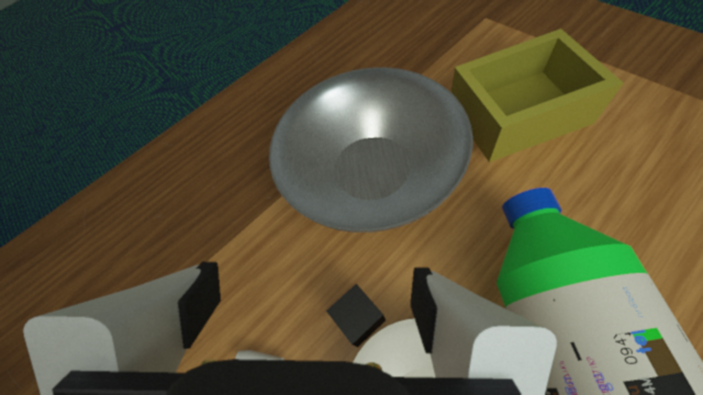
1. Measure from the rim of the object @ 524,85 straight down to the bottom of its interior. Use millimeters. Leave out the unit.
34
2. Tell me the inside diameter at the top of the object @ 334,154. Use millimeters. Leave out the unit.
147
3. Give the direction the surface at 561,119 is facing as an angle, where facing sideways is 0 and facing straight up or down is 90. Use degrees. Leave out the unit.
0
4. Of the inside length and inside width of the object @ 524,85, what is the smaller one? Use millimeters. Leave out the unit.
54
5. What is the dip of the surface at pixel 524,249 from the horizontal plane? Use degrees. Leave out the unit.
59
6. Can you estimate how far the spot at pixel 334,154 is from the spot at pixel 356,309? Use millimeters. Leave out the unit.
138
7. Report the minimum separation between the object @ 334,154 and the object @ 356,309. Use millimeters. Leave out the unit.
32
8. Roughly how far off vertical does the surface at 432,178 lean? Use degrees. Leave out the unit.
55
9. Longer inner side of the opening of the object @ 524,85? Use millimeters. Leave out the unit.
76
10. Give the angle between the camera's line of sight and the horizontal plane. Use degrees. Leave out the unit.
60
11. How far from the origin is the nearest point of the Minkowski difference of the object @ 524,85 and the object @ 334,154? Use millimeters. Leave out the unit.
14
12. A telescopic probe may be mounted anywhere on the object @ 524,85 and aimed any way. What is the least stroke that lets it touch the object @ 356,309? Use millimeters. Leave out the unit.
145
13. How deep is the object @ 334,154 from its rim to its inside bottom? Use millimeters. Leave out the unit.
39
